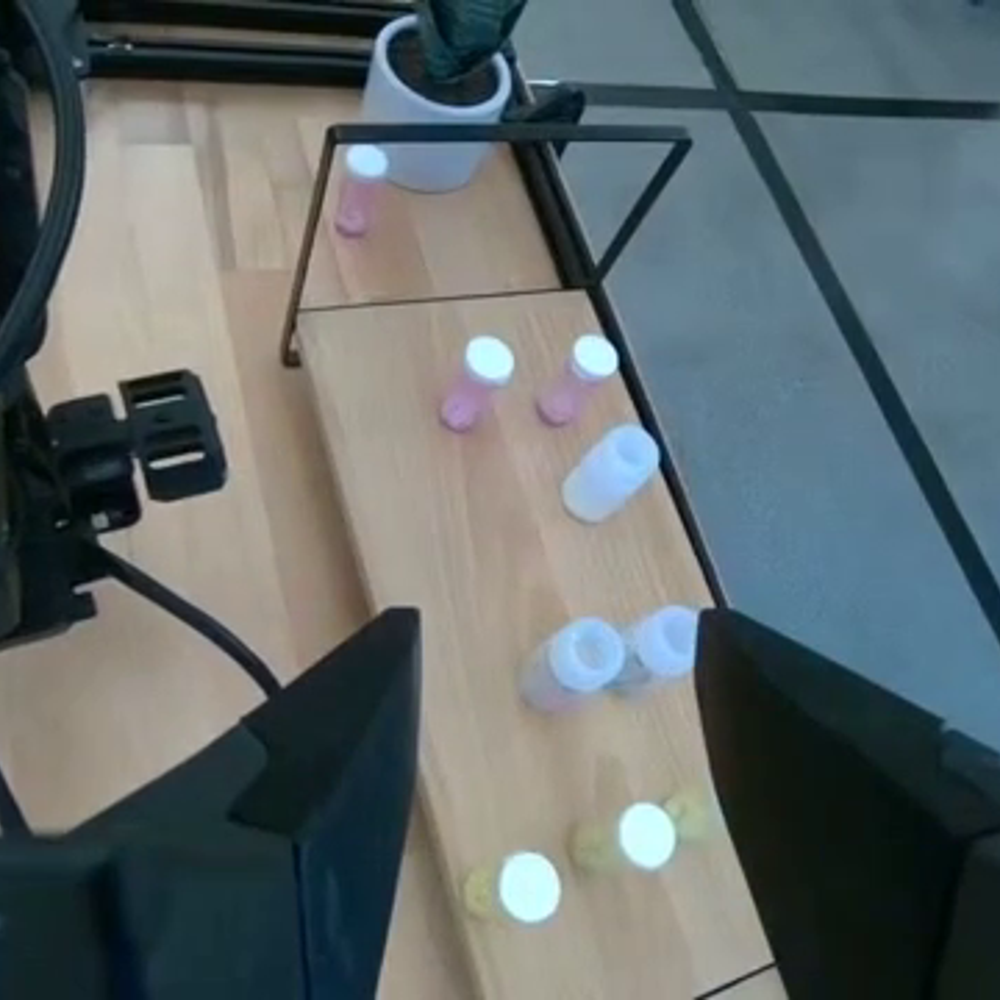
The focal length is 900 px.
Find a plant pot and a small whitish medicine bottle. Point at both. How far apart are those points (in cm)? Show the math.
Plant pot: at (429, 168), depth: about 63.3 cm
Small whitish medicine bottle: at (576, 662), depth: about 41.5 cm
Gap in the image plane: about 31.7 cm
Depth gap = 63.3 - 41.5 = 21.8 cm
Total distance = sqrt(gap in the image plane^2 + depth gap^2) = sqrt(31.7^2 + 21.8^2) = 38.5 cm
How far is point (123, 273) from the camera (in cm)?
55.4
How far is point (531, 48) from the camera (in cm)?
214.5
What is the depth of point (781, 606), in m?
1.65
